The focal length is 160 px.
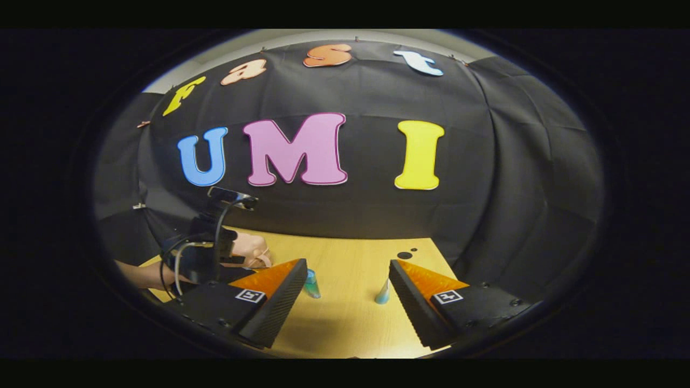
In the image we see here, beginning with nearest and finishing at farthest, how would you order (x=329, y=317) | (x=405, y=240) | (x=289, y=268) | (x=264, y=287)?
(x=264, y=287) → (x=289, y=268) → (x=329, y=317) → (x=405, y=240)

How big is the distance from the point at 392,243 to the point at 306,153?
0.504 metres

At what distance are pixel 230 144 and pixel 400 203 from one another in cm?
69.8

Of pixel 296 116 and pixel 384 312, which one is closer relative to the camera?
pixel 384 312

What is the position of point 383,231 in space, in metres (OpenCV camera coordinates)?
(0.154, 0.114, 0.641)

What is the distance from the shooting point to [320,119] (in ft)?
1.397

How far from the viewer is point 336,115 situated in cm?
41.8

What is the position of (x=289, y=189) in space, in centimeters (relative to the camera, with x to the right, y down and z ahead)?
(-20.1, -7.1, 55.8)

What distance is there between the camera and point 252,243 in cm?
40.4

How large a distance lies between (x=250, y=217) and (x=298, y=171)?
355 millimetres

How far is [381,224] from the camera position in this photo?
2.042 feet

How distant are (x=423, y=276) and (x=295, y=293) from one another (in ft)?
0.330

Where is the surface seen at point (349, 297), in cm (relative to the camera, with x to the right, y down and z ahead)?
(1.0, 27.0, 36.3)

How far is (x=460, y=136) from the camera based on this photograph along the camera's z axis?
1.346ft

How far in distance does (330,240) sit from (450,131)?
68.4 cm

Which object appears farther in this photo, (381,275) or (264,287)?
(381,275)

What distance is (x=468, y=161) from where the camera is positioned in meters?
0.454

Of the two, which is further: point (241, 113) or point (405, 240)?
point (405, 240)

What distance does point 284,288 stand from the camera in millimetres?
88

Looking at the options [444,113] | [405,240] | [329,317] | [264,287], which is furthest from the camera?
[405,240]

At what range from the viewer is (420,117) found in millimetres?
399

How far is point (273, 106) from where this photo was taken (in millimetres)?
393

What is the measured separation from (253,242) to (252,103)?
21.38 inches
